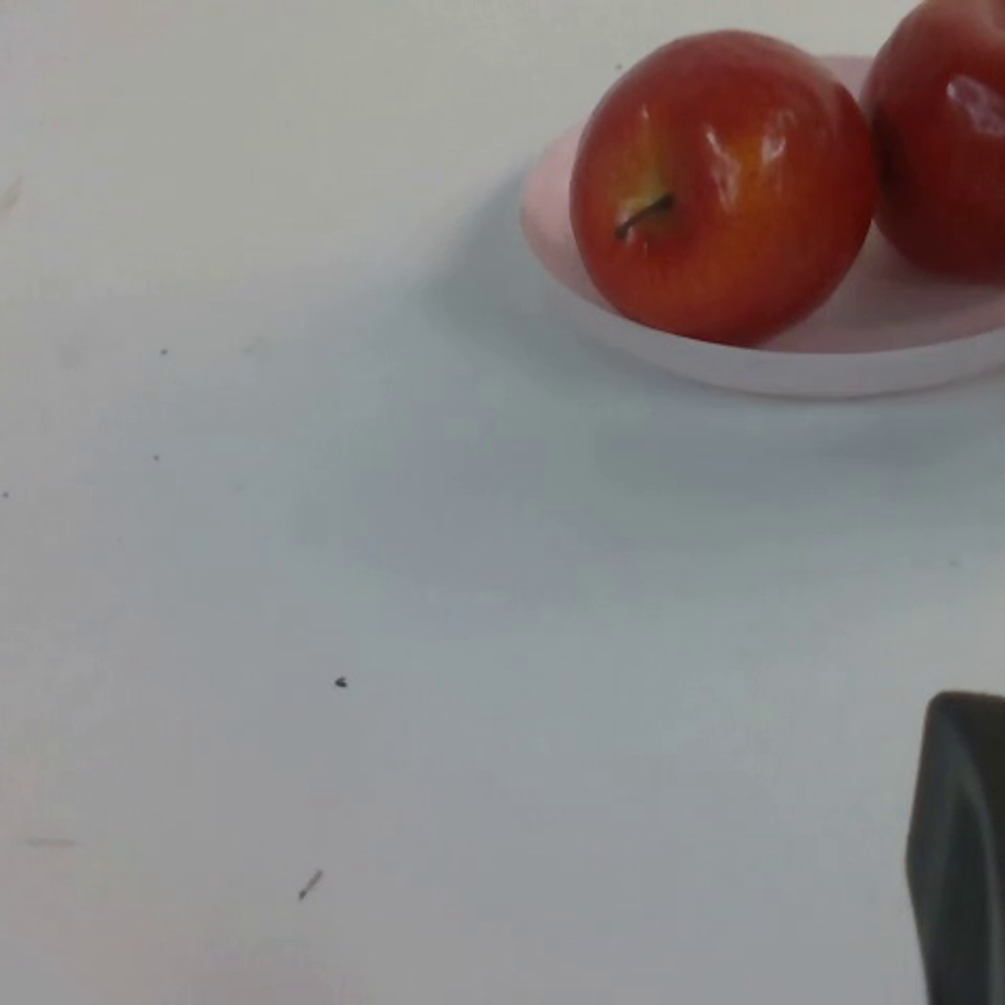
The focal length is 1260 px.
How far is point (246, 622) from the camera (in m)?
0.304
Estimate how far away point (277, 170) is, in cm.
47.5
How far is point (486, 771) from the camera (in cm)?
26.6
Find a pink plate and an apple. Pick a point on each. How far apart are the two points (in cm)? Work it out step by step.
Pink plate: pixel (901, 329), depth ≈ 35.7 cm
Apple: pixel (723, 172), depth ≈ 30.5 cm
Difference in the image plane ≈ 6.5 cm
Depth difference = 35.7 - 30.5 = 5.2 cm
Distance = √(difference in the image plane² + depth difference²) = √(6.5² + 5.2²) = 8.3 cm
